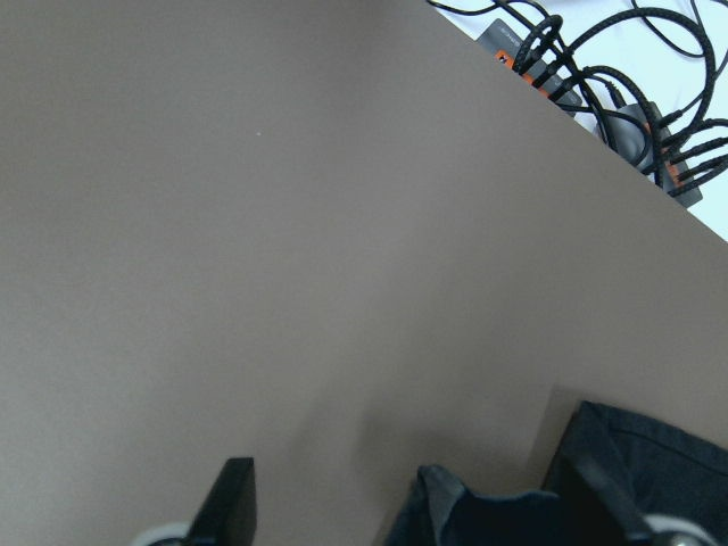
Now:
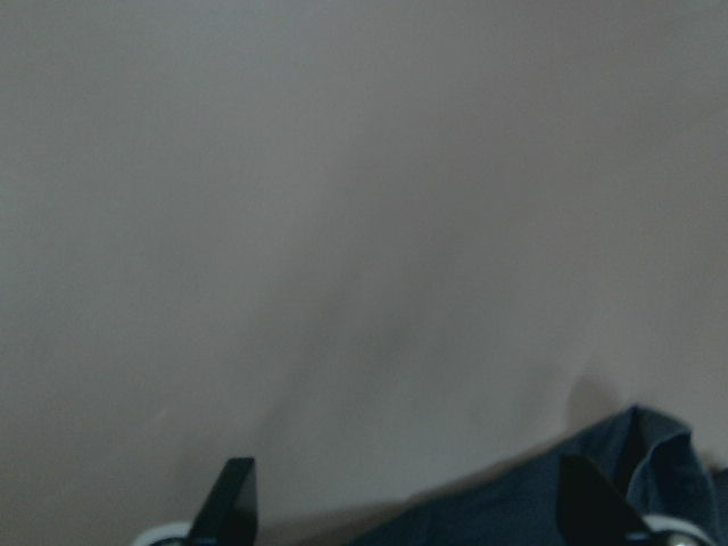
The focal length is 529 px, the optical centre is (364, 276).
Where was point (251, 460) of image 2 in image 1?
on the gripper
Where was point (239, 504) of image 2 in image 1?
on the gripper
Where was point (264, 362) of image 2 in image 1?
out of view
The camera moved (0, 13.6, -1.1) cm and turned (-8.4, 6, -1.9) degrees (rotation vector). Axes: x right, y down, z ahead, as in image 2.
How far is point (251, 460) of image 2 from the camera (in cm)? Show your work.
Match in image 1: it moves with the camera, so can't triangulate
Estimated depth ≈ 13.3 cm
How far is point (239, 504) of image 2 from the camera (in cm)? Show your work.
Match in image 1: it moves with the camera, so can't triangulate
Estimated depth ≈ 12.0 cm
